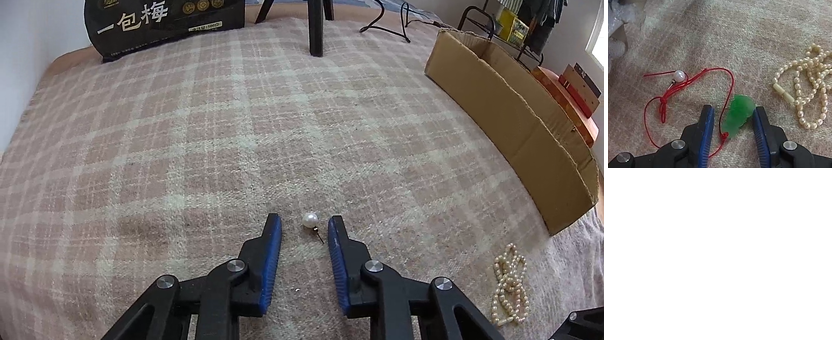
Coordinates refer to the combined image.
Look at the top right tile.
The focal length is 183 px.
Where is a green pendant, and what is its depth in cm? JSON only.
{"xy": [739, 116], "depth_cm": 11.5}
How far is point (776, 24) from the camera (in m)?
0.147
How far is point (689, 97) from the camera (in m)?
0.127
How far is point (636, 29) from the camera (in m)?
0.162
